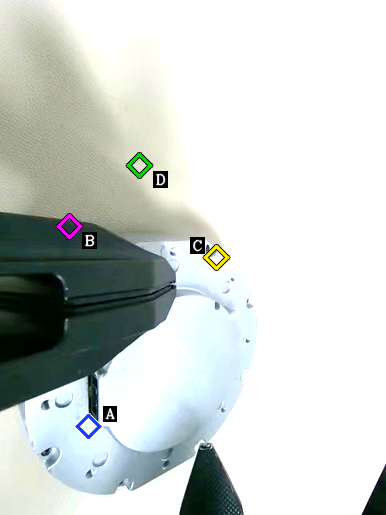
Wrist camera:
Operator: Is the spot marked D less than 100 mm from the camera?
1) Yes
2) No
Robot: 2)
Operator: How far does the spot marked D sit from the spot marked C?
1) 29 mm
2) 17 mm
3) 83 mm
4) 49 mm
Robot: 4)
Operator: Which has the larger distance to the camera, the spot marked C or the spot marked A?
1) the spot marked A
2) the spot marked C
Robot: 2)
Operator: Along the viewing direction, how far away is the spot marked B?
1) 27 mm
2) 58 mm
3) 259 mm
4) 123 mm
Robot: 2)
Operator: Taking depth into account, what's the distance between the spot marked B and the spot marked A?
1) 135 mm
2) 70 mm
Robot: 2)
